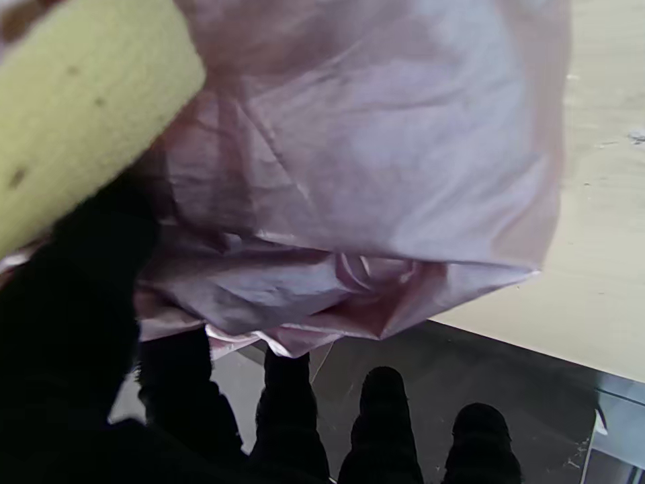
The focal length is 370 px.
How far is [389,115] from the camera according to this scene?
8.6 centimetres

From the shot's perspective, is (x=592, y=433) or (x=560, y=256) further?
(x=592, y=433)

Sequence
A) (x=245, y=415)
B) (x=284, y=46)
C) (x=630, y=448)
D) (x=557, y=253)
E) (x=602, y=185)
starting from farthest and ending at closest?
(x=245, y=415)
(x=630, y=448)
(x=557, y=253)
(x=602, y=185)
(x=284, y=46)

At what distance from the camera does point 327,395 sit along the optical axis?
50.6 centimetres

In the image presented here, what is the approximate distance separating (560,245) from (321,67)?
18.0 centimetres

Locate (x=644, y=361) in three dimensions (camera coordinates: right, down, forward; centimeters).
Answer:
(25.9, 9.7, 29.8)

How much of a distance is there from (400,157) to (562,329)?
297 mm

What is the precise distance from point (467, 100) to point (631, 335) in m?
0.28

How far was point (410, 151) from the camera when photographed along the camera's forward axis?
8.9 centimetres

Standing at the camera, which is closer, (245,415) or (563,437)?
(563,437)

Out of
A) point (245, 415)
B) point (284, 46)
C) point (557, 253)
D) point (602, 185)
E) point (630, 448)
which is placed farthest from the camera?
point (245, 415)

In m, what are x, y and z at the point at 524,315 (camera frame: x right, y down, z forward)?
(0.175, 0.064, 0.321)

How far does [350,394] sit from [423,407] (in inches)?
3.89

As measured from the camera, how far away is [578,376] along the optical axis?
387 millimetres

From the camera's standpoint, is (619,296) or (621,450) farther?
(621,450)

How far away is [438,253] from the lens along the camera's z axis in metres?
0.10

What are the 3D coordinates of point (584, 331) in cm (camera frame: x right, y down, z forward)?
(20.7, 7.1, 29.4)

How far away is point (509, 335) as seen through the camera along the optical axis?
0.38 metres

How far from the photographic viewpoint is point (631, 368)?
12.59 inches

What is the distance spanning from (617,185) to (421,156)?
0.368ft

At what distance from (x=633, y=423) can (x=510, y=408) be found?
104 mm

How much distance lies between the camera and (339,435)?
47.0 cm

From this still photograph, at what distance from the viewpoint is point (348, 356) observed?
0.52m
